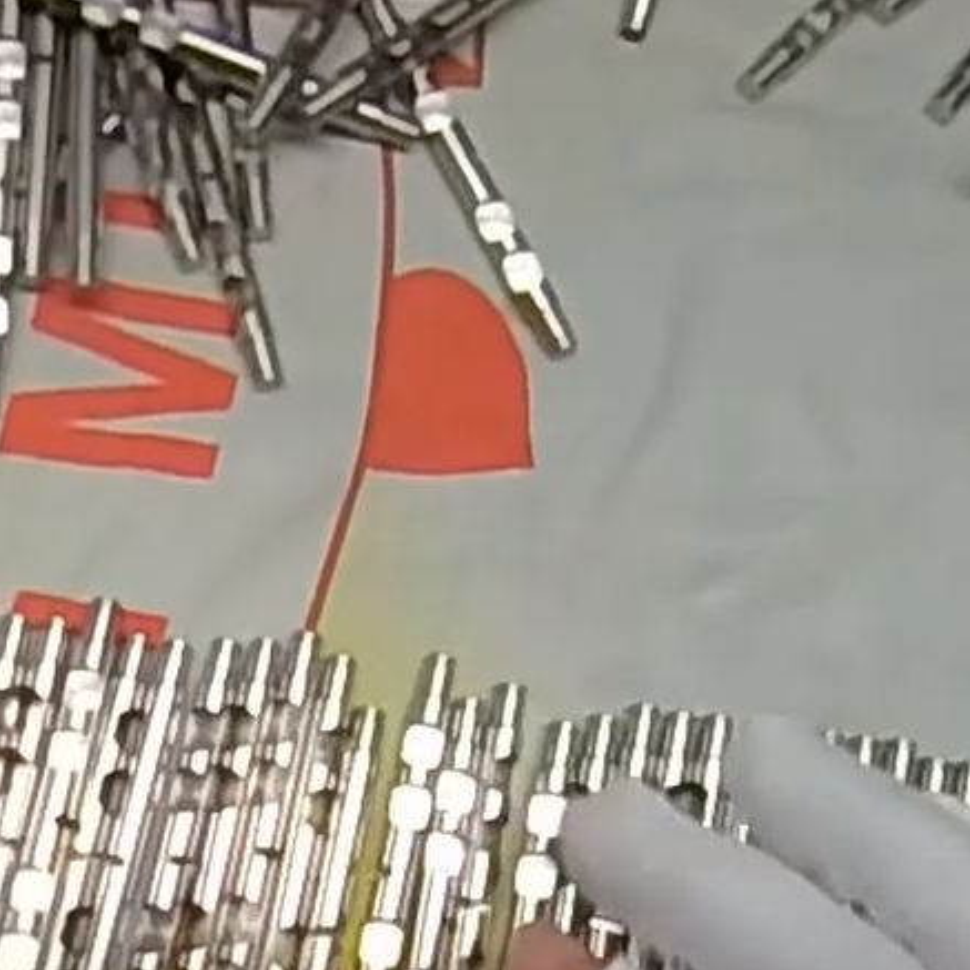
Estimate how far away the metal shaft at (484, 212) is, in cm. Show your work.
Opposite edges: (412, 74), (567, 357)
Actual size ≈ 5.2 cm
Size in pixels = sqrt((567 - 412)^2 + (357 - 74)^2) = 323 px
Focal length ≈ 1600 px
Depth = focal length * actual size / size in pixels = 1600 * 5.2 / 323 = 25.8 cm
